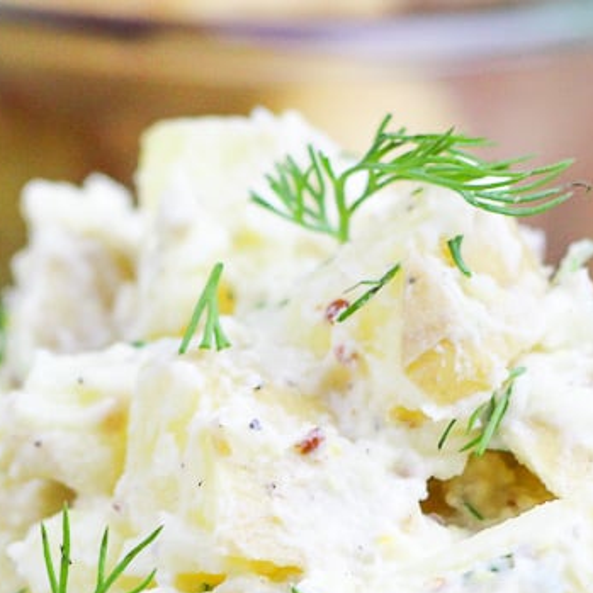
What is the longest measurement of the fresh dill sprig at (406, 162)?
Approximately 29 millimeters.
